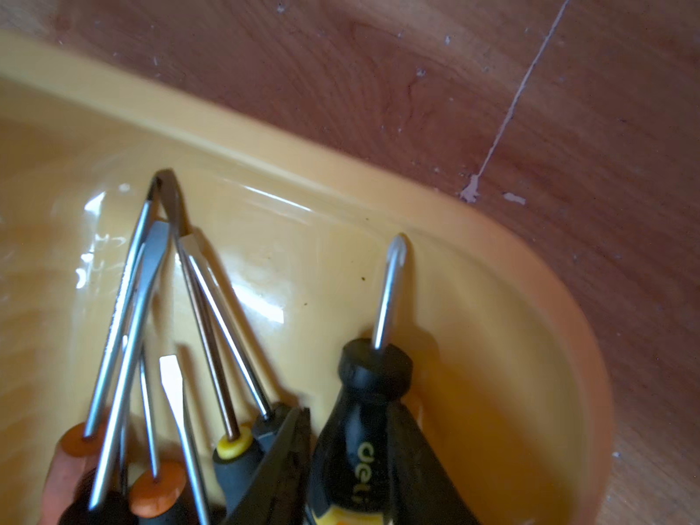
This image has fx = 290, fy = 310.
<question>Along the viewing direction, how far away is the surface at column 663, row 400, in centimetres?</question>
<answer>12.8 centimetres</answer>
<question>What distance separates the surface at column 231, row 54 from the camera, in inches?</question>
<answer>5.9 inches</answer>
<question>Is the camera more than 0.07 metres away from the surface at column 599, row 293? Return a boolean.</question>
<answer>true</answer>
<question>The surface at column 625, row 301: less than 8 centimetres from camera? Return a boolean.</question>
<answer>false</answer>
